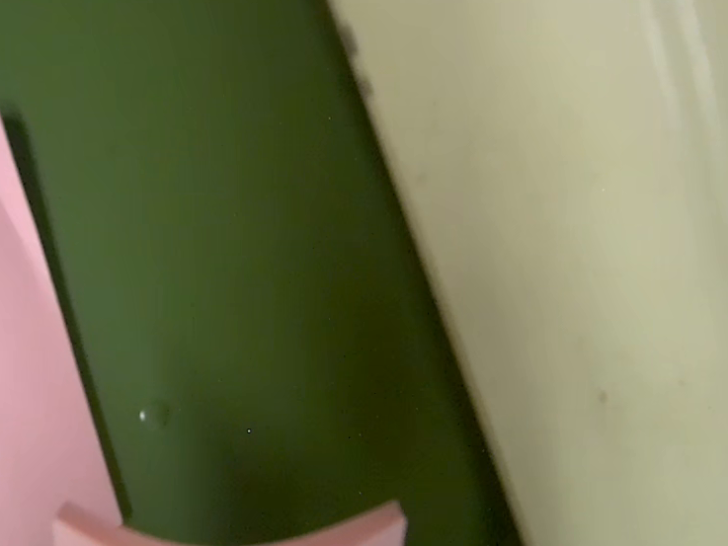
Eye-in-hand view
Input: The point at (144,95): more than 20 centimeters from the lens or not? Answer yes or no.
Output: No
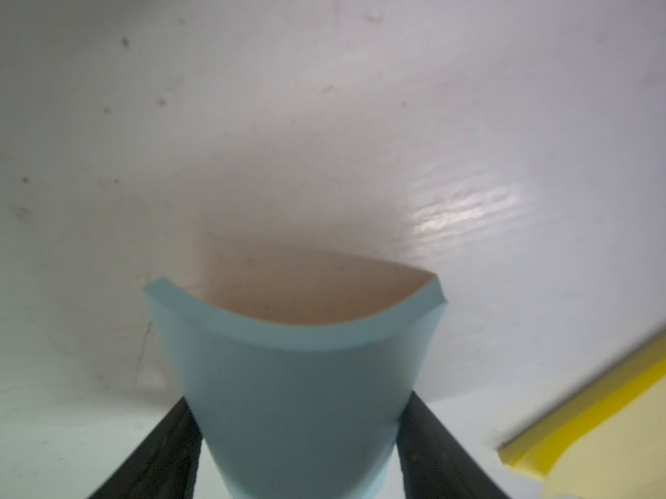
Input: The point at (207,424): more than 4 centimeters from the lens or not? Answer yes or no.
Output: Yes
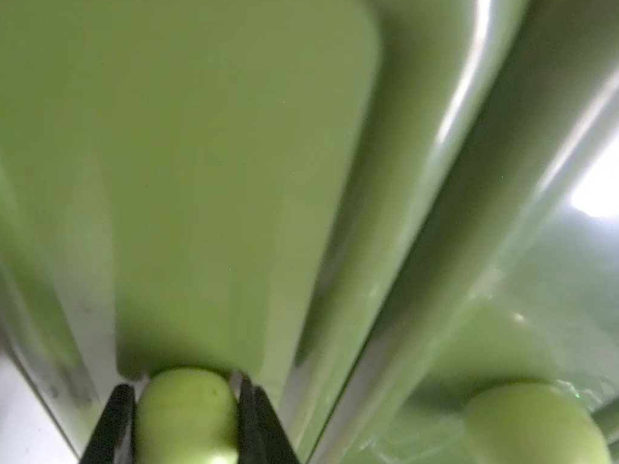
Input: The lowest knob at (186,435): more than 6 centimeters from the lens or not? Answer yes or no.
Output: Yes
